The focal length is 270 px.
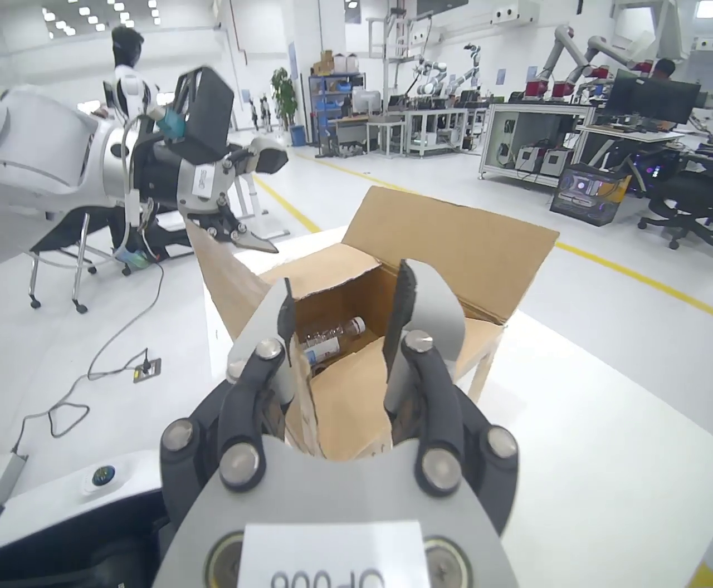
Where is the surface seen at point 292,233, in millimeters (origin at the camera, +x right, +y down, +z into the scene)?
(-483, -479, 2421)

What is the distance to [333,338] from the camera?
1.441ft

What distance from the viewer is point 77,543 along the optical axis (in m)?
0.474

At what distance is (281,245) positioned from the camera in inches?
34.27

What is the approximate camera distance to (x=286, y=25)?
5.530 meters

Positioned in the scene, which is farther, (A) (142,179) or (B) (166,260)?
(B) (166,260)

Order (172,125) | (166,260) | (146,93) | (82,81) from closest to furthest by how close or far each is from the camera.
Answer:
(172,125), (146,93), (166,260), (82,81)

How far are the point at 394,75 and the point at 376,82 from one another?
0.622m

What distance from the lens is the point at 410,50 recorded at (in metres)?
5.353

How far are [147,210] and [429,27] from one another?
25.529 feet

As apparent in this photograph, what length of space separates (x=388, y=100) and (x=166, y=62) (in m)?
4.837

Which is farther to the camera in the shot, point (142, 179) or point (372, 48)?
point (372, 48)

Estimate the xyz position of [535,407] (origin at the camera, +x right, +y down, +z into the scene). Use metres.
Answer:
(0.275, 0.174, 0.370)

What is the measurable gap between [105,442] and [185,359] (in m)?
0.427

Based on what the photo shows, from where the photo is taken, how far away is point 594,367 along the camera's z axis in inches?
16.12

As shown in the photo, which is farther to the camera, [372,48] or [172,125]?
[372,48]

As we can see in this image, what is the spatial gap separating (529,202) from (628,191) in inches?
49.43

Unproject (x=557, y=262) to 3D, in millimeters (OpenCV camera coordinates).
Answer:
(1460, -169, 1753)

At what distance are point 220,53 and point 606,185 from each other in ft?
25.052

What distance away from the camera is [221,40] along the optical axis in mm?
5632

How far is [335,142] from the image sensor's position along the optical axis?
5450mm

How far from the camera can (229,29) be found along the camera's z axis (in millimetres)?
5577

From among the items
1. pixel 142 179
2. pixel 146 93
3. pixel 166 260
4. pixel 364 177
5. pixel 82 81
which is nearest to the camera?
pixel 142 179
